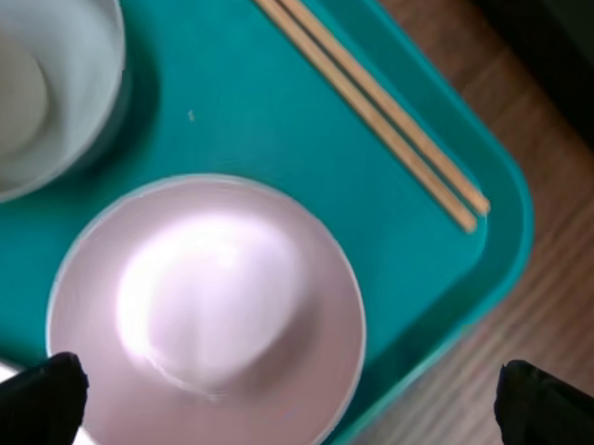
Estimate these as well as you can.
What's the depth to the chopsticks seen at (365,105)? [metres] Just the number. 0.209
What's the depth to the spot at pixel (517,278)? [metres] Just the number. 0.198
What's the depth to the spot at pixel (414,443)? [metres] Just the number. 0.216
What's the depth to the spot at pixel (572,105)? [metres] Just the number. 0.208
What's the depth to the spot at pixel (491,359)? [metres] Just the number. 0.218
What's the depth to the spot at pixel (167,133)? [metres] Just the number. 0.206
